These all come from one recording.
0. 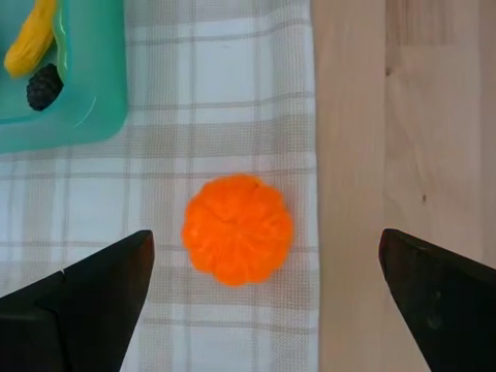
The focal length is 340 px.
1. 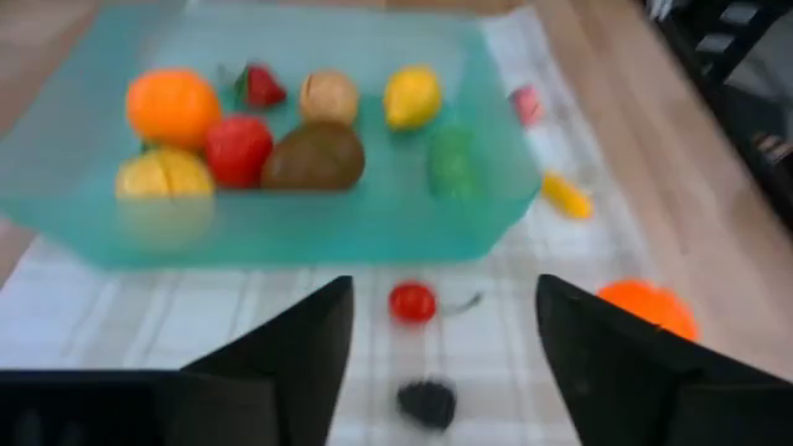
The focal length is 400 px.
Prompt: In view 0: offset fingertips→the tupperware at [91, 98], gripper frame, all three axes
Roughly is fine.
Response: Head 7 cm left, 4 cm up and 5 cm forward.

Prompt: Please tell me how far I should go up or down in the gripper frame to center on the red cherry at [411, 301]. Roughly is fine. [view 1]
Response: Roughly 5 cm down.

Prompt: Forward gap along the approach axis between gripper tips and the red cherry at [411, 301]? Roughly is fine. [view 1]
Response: Around 9 cm forward.

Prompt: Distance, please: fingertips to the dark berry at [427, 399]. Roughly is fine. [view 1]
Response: Close to 9 cm.

